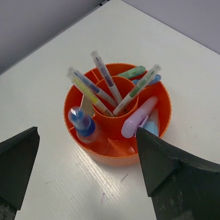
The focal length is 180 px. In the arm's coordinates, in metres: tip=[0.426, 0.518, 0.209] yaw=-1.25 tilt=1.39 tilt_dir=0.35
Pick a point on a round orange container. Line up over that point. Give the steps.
Round orange container: pixel (113, 158)
Spot straight below the gripper: (101, 159)
Gap right in the image ≈ 0.017 m
Gap up in the image ≈ -0.003 m
Image right, in the arm's axes = (cos(yaw), sin(yaw)) = (cos(-1.25), sin(-1.25)) = (0.315, -0.949)
Image up, in the arm's axes = (-sin(yaw), cos(yaw)) = (0.949, 0.315)
Move = gap right · image right + gap up · image up = 0.017 · (0.315, -0.949) + (-0.003) · (0.949, 0.315) = (0.003, -0.017) m
New position = tip + move = (0.426, 0.518) + (0.003, -0.017) = (0.429, 0.501) m
Distance to move = √(0.003² + (-0.017)²) = 0.017 m
Lined up before moving (within 0.02 m)? 0.017 < 0.02, so yes
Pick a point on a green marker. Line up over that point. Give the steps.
Green marker: pixel (131, 72)
Spot straight below the gripper: (101, 159)
Gap right in the image ≈ 0.049 m
Gap up in the image ≈ 0.115 m
Image right, in the arm's axes = (cos(yaw), sin(yaw)) = (cos(-1.25), sin(-1.25)) = (0.315, -0.949)
Image up, in the arm's axes = (-sin(yaw), cos(yaw)) = (0.949, 0.315)
Move = gap right · image right + gap up · image up = 0.049 · (0.315, -0.949) + 0.115 · (0.949, 0.315) = (0.125, -0.010) m
New position = tip + move = (0.426, 0.518) + (0.125, -0.010) = (0.551, 0.508) m
Distance to move = √(0.125² + (-0.010)²) = 0.125 m
Lined up before moving (within 0.02 m)? 0.125 ≥ 0.02, so no
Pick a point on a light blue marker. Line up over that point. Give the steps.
Light blue marker: pixel (153, 124)
Spot straight below the gripper: (101, 159)
Gap right in the image ≈ 0.068 m
Gap up in the image ≈ 0.036 m
Image right, in the arm's axes = (cos(yaw), sin(yaw)) = (cos(-1.25), sin(-1.25)) = (0.315, -0.949)
Image up, in the arm's axes = (-sin(yaw), cos(yaw)) = (0.949, 0.315)
Move = gap right · image right + gap up · image up = 0.068 · (0.315, -0.949) + 0.036 · (0.949, 0.315) = (0.056, -0.053) m
New position = tip + move = (0.426, 0.518) + (0.056, -0.053) = (0.482, 0.465) m
Distance to move = √(0.056² + (-0.053)²) = 0.077 m
Lined up before moving (within 0.02 m)? 0.077 ≥ 0.02, so no
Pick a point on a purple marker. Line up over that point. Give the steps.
Purple marker: pixel (139, 116)
Spot straight below the gripper: (101, 159)
Gap right in the image ≈ 0.050 m
Gap up in the image ≈ 0.039 m
Image right, in the arm's axes = (cos(yaw), sin(yaw)) = (cos(-1.25), sin(-1.25)) = (0.315, -0.949)
Image up, in the arm's axes = (-sin(yaw), cos(yaw)) = (0.949, 0.315)
Move = gap right · image right + gap up · image up = 0.050 · (0.315, -0.949) + 0.039 · (0.949, 0.315) = (0.053, -0.035) m
New position = tip + move = (0.426, 0.518) + (0.053, -0.035) = (0.479, 0.483) m
Distance to move = √(0.053² + (-0.035)²) = 0.064 m
Lined up before moving (within 0.02 m)? 0.064 ≥ 0.02, so no
